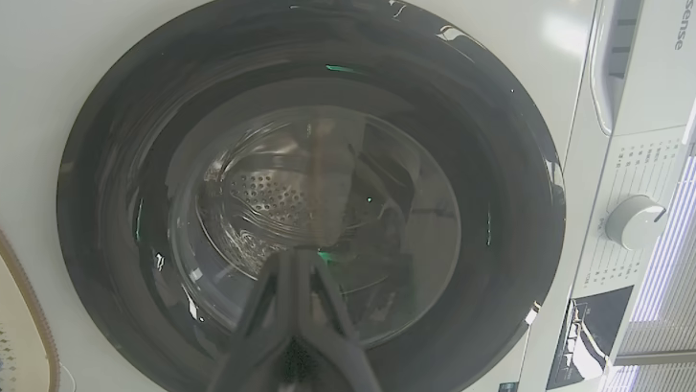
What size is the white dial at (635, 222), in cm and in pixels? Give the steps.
Physical size ≈ 5.1 cm
Edges: (622, 245), (650, 198)
Apparent size = √((650 - 622)² + (245 - 198)²) = 55 px
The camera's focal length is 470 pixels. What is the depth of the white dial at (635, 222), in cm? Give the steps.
Distance from the camera = focal length · physical size / apparent size = 470 · 5.1 / 55 = 43.6 cm
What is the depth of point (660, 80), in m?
0.388
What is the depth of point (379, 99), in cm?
39.3
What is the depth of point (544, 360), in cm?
53.6
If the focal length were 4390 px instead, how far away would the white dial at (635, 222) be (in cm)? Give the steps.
Distance from the camera = focal length · physical size / apparent size = 4390 · 5.1 / 55 = 407.1 cm
